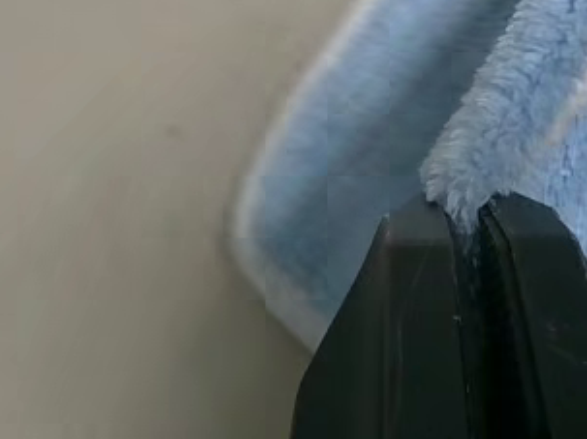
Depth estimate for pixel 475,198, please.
Roughly 8.8 centimeters.
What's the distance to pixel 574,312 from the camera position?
Depth: 6.8 centimeters.
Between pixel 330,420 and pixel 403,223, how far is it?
Around 2.7 centimeters.
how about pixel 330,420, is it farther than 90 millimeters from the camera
no
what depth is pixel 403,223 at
8.5 centimeters.
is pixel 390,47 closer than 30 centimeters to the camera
yes
